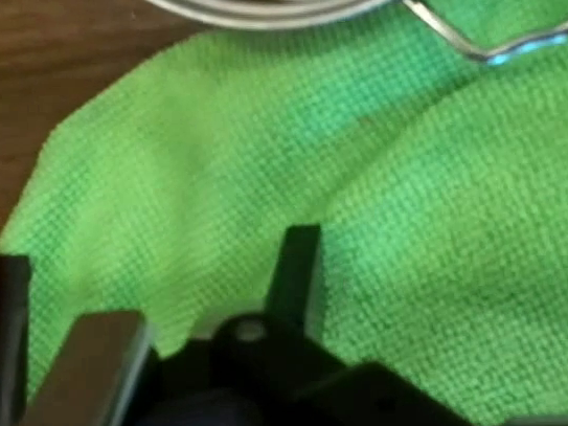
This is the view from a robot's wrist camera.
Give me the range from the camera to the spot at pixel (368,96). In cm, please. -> Roughly 16.8 cm.
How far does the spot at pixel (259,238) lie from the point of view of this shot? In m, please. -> Maybe 0.175 m.
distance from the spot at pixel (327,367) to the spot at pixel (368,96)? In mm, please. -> Just about 82 mm.
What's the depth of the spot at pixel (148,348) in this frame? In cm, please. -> Close to 11.3 cm.
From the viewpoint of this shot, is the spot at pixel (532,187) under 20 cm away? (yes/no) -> yes
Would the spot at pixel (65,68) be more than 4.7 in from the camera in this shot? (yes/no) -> yes
